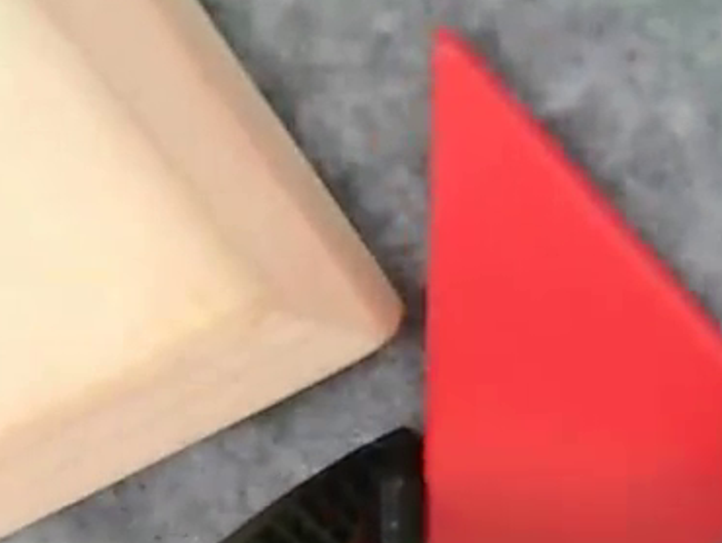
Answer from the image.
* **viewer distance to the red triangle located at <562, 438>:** 0.104 m.
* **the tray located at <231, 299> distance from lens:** 0.108 m.
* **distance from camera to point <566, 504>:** 0.108 m.
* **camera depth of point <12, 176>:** 0.108 m.
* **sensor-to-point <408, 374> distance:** 0.111 m.
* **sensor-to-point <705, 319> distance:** 0.097 m.
